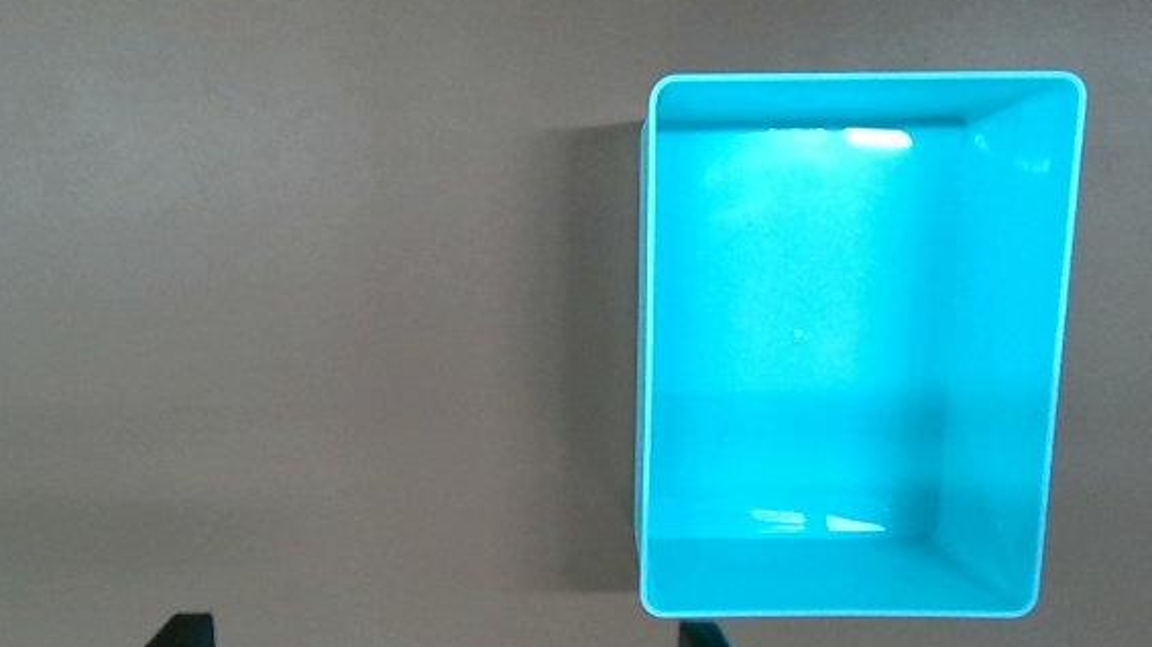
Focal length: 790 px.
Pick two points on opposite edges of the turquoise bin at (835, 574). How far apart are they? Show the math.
Actual size ≈ 32.2 cm
Edge pixels: (855, 615), (865, 73)
Apparent size = sqrt((865 - 855)^2 + (615 - 73)^2) = 542 px
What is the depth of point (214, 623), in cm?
60.4
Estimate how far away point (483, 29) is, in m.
0.529
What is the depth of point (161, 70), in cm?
53.9
